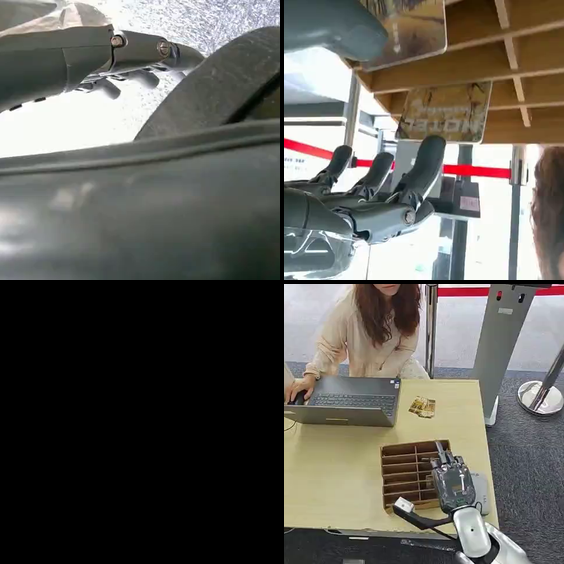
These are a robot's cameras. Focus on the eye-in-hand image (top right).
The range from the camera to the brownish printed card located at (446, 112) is 15 cm.
